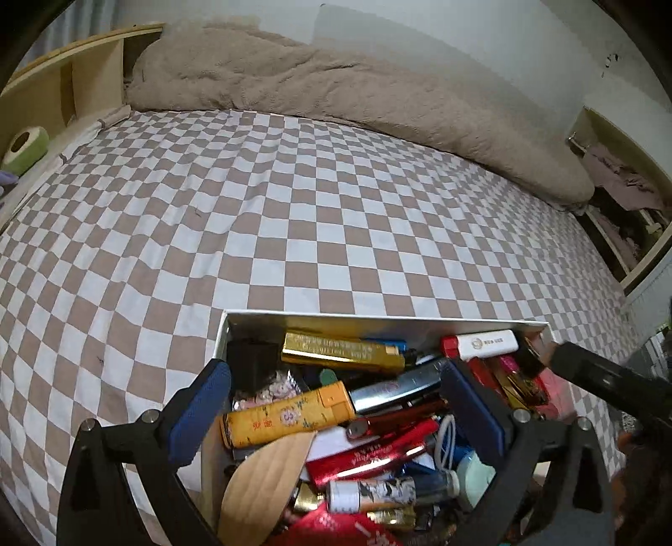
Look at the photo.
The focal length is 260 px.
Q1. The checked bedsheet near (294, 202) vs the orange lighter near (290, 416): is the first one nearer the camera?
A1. no

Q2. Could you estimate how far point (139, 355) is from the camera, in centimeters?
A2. 19.5 cm

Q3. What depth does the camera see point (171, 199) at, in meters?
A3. 0.317 m

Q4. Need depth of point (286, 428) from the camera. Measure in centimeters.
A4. 12.2 cm

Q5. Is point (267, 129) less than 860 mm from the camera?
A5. yes

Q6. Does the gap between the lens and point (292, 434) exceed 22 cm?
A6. no

